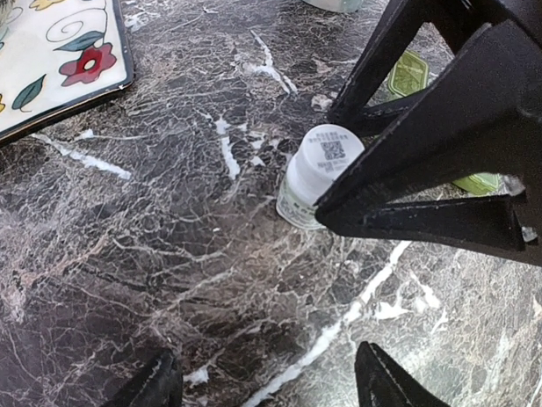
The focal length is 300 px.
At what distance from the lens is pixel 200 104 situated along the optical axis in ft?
0.548

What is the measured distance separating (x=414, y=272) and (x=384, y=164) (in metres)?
0.110

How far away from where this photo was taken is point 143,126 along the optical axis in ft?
0.507

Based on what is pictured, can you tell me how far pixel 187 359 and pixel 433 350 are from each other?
0.126 m

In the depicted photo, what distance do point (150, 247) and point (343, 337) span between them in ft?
0.325

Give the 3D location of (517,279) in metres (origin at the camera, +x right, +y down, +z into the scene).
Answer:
(0.178, 0.055, 0.162)

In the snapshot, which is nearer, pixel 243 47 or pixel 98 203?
pixel 98 203

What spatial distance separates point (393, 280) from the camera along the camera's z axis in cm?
14.6

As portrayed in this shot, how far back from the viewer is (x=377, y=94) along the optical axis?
0.199m

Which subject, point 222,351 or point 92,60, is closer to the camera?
point 222,351

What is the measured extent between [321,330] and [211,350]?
0.050 metres

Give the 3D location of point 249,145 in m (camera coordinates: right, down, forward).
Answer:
(-0.012, -0.031, 0.161)

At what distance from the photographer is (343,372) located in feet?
0.404

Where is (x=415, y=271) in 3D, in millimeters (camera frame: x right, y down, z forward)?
(80, 37, 150)

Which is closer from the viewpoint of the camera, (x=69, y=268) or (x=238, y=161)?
(x=69, y=268)

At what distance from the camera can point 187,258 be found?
5.20 inches

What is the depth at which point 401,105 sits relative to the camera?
0.358 feet

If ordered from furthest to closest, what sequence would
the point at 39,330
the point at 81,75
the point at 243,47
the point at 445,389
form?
the point at 243,47
the point at 81,75
the point at 445,389
the point at 39,330

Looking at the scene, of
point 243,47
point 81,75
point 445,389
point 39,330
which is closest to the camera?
point 39,330

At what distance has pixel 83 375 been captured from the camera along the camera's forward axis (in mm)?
101

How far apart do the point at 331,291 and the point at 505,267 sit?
0.138 metres

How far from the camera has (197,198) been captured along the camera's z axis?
14.4 centimetres

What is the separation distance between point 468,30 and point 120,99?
0.584 feet
